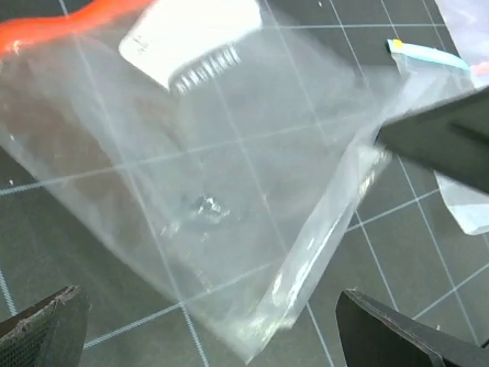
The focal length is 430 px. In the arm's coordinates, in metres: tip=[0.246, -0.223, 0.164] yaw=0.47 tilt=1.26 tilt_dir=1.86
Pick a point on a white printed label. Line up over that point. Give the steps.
White printed label: at (185, 36)
Going straight down, the gripper lands at: (100, 346)
Offset right in the image ≈ 0.045 m
Offset up in the image ≈ 0.260 m
Image right, in the arm's axes = (cos(yaw), sin(yaw)) = (cos(0.47), sin(0.47)) = (0.892, 0.453)
Image up, in the arm's axes = (-sin(yaw), cos(yaw)) = (-0.453, 0.892)
Move = offset right × image right + offset up × image up = 0.045 × (0.892, 0.453) + 0.260 × (-0.453, 0.892) = (-0.078, 0.252) m
Goal = tip + move = (0.246, -0.223) + (-0.078, 0.252) = (0.168, 0.029) m
Distance to move = √((-0.078)² + 0.252²) = 0.264 m
Lined up already (within 0.02 m)? 0.264 ≥ 0.02, so no
